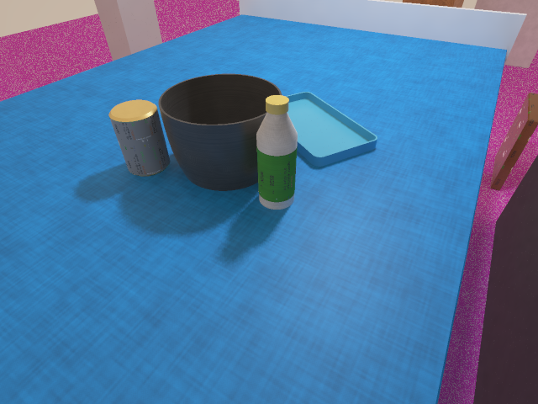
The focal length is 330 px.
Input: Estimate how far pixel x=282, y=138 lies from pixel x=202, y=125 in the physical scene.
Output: 4.4 inches.
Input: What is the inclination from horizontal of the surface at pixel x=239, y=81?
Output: 90°.
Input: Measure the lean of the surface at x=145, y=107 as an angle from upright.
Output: 90°.
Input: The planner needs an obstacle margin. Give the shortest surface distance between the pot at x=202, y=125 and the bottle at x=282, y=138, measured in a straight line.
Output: 0.3 inches.
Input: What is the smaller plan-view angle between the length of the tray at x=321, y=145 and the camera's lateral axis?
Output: 63°.
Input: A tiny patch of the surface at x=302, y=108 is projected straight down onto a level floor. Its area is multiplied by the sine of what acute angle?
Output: 90°.
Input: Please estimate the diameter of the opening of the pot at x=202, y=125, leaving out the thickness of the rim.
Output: 7.3 inches.
